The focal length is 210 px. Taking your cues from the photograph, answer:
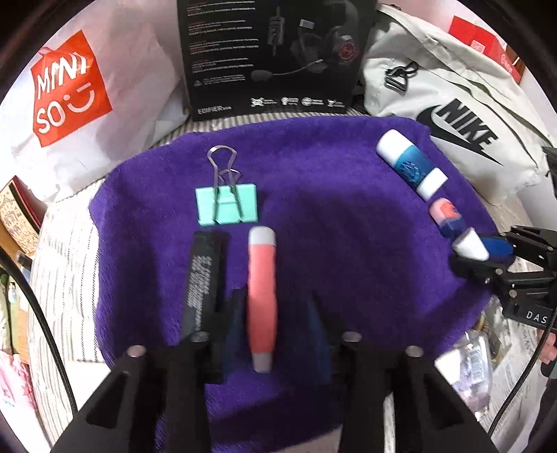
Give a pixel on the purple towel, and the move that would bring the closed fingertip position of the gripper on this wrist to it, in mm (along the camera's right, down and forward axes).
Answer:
(331, 216), offset (43, -54, 28)

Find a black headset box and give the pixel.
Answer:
(275, 56)

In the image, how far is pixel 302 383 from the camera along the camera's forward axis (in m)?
0.104

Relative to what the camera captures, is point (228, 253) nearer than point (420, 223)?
Yes

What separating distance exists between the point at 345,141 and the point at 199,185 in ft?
0.484

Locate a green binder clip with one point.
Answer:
[226,208]

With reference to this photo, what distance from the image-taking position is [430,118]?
0.614 feet

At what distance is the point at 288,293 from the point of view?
0.130 m

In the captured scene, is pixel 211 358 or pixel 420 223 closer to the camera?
pixel 211 358

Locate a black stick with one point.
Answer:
(204, 282)

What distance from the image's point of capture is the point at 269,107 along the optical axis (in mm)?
227

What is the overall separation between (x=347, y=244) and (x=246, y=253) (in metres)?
0.072

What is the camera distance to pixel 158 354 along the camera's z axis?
0.067 metres

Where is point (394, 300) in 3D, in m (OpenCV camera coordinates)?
(0.085, 0.041, 0.130)

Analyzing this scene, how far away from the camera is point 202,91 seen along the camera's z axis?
0.186 m

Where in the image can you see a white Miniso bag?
(70, 94)

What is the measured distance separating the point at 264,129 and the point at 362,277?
0.140m

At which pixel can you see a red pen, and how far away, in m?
(262,300), 0.116 m

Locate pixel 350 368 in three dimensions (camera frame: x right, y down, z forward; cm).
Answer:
(2.7, 4.5, 6.3)

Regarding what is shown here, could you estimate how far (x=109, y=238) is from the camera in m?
0.109

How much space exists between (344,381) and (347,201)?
0.139 metres

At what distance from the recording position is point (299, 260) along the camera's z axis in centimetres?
14.1
